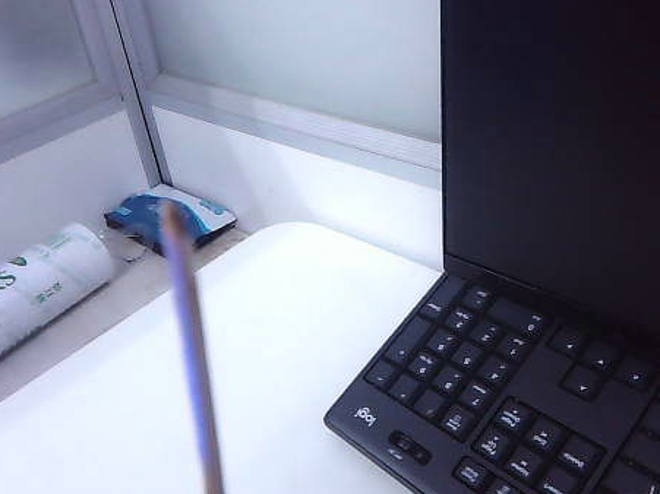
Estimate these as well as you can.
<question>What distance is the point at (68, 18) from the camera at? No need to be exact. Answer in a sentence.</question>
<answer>From where the picture was taken, the point at (68, 18) is about 64 centimetres away.</answer>
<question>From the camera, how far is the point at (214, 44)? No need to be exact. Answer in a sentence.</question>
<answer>The range from the camera to the point at (214, 44) is 62 centimetres.</answer>
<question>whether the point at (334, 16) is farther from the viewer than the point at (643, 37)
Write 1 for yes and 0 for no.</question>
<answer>1</answer>
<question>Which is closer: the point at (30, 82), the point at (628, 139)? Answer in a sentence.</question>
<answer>Out of the point at (30, 82) and the point at (628, 139), closest to the camera is the point at (628, 139).</answer>
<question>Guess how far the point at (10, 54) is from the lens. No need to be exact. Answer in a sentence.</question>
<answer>Along the camera's viewing axis, the point at (10, 54) is 61 centimetres out.</answer>
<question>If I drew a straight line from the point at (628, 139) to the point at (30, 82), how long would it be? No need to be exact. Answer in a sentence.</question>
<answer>Between the point at (628, 139) and the point at (30, 82), the distance is 55 centimetres.</answer>
